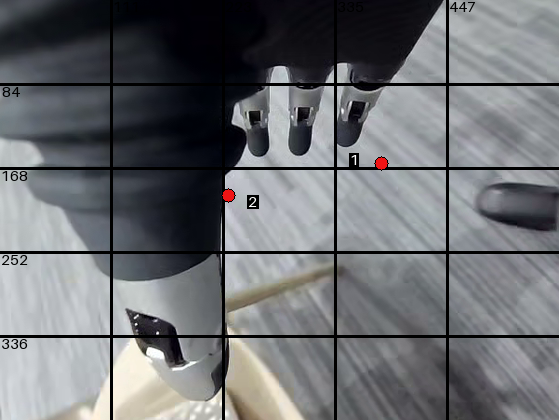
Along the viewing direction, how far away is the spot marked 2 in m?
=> 0.874m
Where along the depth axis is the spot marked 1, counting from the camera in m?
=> 0.624m
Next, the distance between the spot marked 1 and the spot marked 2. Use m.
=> 0.461m
